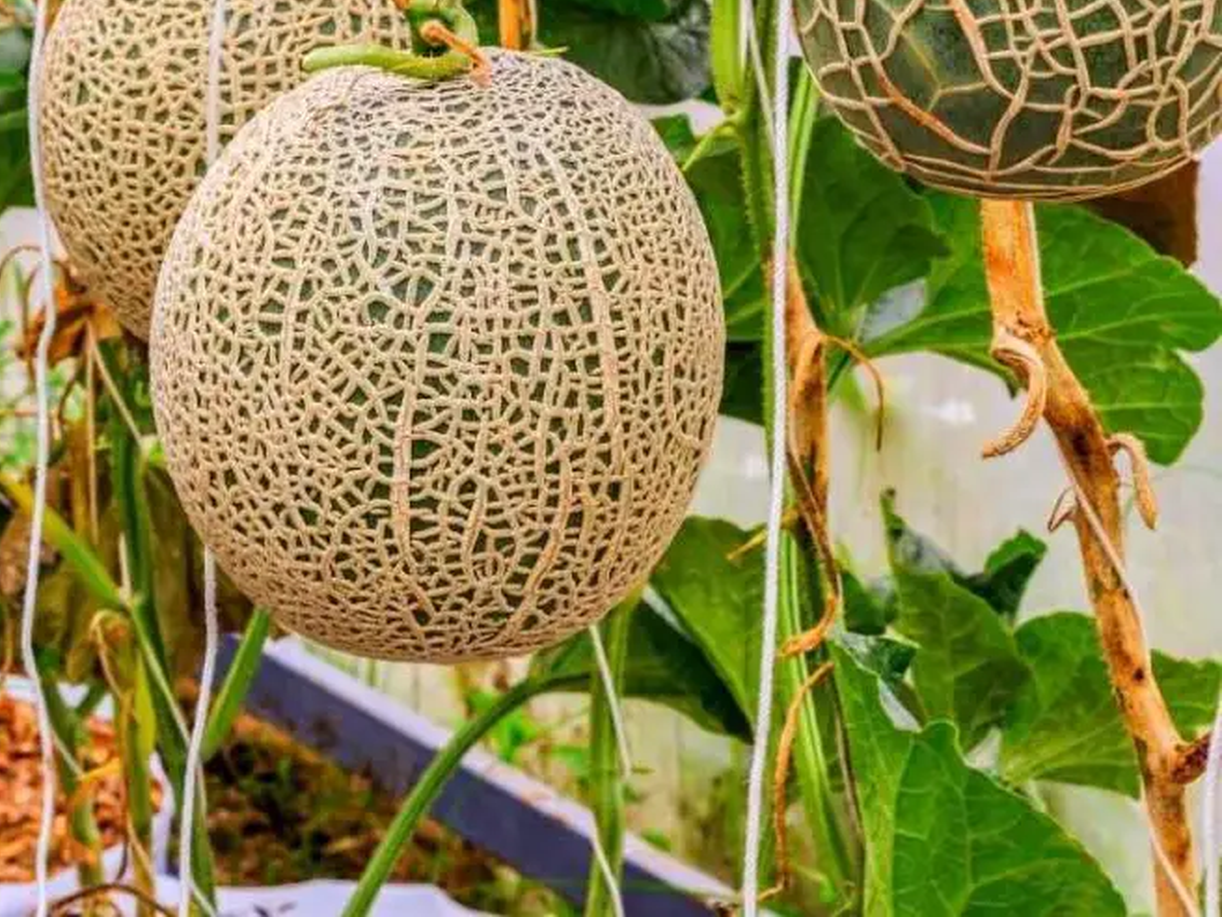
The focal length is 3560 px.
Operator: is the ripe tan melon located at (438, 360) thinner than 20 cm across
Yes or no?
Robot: yes
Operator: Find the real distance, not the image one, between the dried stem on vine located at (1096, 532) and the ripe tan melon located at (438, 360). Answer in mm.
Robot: They're about 225 mm apart.
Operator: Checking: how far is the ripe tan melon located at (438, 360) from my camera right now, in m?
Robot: Roughly 0.825 m.
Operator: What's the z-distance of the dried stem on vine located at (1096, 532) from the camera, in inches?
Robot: The camera is 37.4 in from the dried stem on vine located at (1096, 532).
